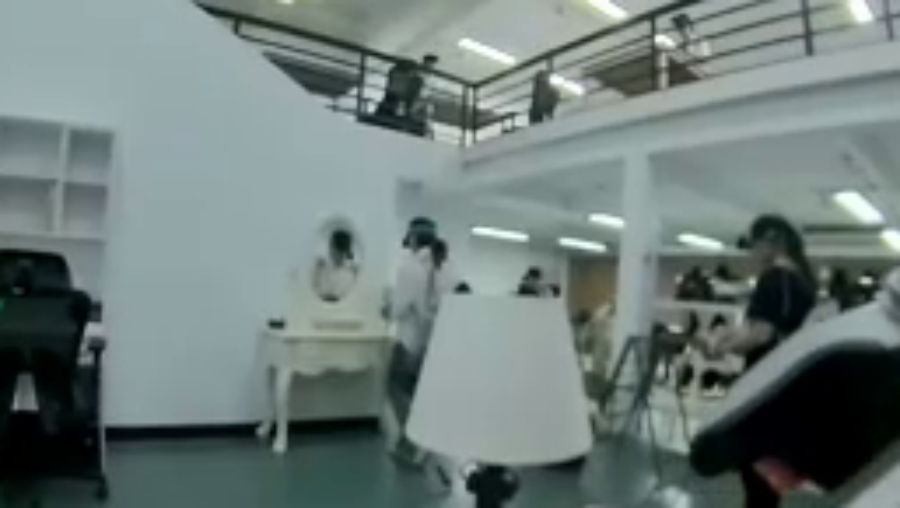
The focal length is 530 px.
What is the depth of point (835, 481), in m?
0.199
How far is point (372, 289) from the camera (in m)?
3.647
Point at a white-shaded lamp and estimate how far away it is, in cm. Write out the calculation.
Position in the image: (502, 387)
Edges: (407, 432), (590, 432)
Apparent size = 590 − 407 = 183 px
Real size ≈ 18.9 cm
Distance = focal length × real size ÷ apparent size = 530 × 18.9 ÷ 183 = 54.7 cm
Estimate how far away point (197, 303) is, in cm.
296.7
